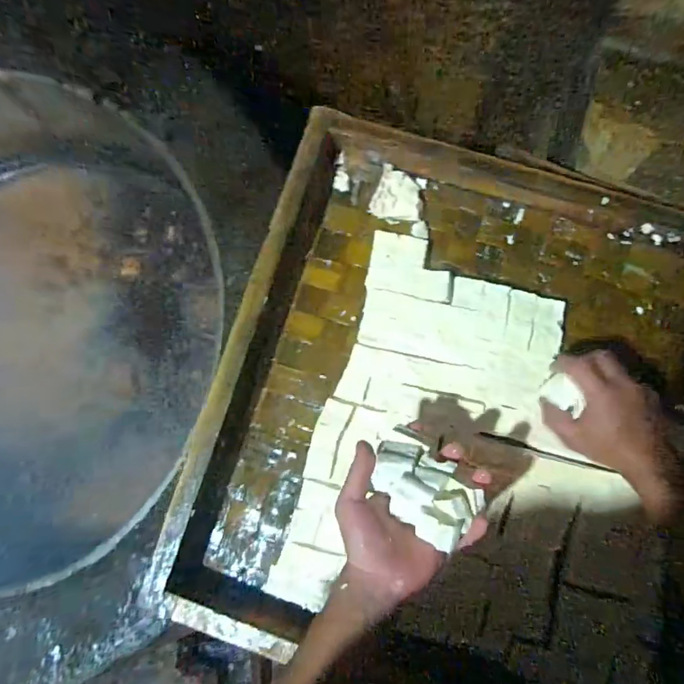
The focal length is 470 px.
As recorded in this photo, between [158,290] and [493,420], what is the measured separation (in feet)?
2.474

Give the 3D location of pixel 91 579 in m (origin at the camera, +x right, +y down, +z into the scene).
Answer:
(-0.347, 0.338, 0.690)

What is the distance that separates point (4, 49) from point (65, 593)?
34.83 inches

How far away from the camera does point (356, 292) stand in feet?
1.975

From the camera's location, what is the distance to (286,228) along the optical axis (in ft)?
1.912

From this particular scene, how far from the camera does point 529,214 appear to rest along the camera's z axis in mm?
576

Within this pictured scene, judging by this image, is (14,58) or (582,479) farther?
(14,58)

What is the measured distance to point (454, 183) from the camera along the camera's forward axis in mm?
600

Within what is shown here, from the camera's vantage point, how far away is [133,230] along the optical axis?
103.0 centimetres

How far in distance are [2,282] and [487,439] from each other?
983mm

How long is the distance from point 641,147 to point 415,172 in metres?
0.382

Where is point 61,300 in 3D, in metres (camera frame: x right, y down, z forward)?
(-0.545, -0.077, 1.029)

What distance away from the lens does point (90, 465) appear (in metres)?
0.922

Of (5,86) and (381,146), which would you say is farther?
(5,86)

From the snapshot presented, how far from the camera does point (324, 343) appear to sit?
593mm

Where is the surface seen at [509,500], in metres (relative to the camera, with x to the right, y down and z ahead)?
(0.193, 0.182, 0.503)

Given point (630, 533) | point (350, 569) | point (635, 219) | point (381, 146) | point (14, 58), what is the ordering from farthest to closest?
point (14, 58)
point (381, 146)
point (635, 219)
point (630, 533)
point (350, 569)

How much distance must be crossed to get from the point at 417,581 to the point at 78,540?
72.3cm

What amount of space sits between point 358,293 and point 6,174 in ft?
2.627

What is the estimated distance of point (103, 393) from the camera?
37.70 inches

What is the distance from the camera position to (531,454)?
49.6 centimetres

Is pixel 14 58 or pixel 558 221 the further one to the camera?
pixel 14 58

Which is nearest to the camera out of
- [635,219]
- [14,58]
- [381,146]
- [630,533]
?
[630,533]
